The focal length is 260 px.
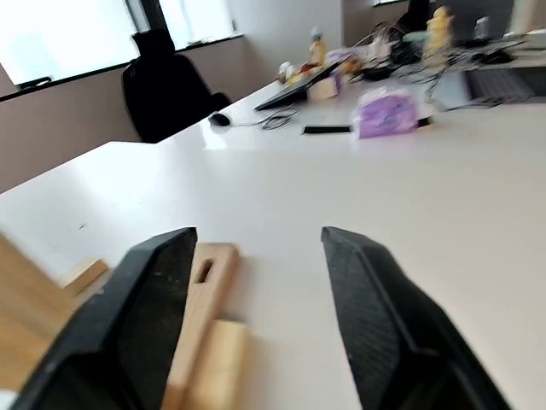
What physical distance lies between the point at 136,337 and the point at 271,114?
2.958 feet

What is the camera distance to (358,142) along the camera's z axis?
0.572 m

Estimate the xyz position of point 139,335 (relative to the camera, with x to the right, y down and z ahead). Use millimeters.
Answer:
(-30, 27, 62)

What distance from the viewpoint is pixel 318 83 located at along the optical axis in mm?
876

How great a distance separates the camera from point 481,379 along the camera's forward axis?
4.5 centimetres

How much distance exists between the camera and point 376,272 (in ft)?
0.213

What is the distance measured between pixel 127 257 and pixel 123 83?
1.650 meters

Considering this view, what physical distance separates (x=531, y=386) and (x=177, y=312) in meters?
0.262

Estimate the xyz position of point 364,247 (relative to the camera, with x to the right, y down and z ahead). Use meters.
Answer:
(0.028, 0.008, 0.074)

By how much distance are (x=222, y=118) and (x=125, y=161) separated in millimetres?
329

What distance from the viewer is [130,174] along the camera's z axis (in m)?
0.665

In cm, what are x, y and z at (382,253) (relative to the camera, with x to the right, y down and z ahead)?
(3.2, 0.9, 7.1)

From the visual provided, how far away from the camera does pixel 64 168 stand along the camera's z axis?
80.4 cm

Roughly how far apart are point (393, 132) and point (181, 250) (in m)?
0.596

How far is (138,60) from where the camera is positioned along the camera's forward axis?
1.368 metres

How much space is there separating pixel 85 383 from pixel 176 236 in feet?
0.150

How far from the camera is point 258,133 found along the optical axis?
740 mm

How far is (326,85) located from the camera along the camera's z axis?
0.878 m
